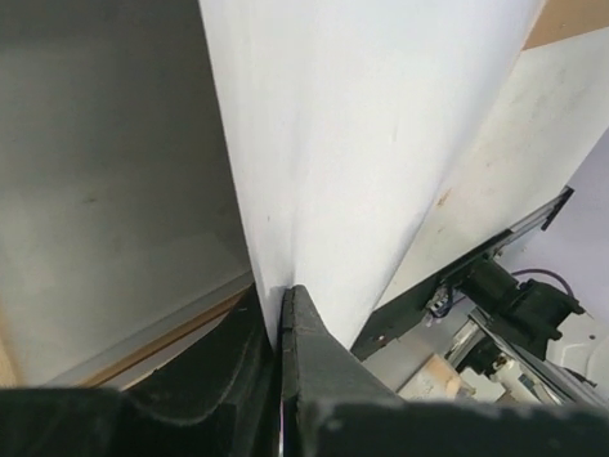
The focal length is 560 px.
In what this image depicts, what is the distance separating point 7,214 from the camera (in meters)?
0.186

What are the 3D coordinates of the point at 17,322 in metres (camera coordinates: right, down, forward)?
(-0.117, 0.038, 0.224)

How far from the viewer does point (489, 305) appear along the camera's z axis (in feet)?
2.405

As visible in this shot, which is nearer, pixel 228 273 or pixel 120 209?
pixel 120 209

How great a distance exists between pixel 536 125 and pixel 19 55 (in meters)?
0.506

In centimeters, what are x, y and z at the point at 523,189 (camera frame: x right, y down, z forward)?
(27.6, -4.9, 70.3)

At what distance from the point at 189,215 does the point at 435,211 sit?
0.309 m

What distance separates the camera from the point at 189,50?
194 mm

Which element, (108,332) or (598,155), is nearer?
(108,332)

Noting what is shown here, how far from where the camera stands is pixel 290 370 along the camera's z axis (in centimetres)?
8.7

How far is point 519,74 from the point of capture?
426 mm

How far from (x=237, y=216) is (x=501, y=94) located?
0.251 meters

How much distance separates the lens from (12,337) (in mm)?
228

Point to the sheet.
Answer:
(363, 108)

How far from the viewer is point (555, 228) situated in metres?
0.977

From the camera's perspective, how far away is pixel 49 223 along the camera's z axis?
0.202 metres

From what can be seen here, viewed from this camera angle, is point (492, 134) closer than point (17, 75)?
No

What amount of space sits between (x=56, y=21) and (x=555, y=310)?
68.1 cm
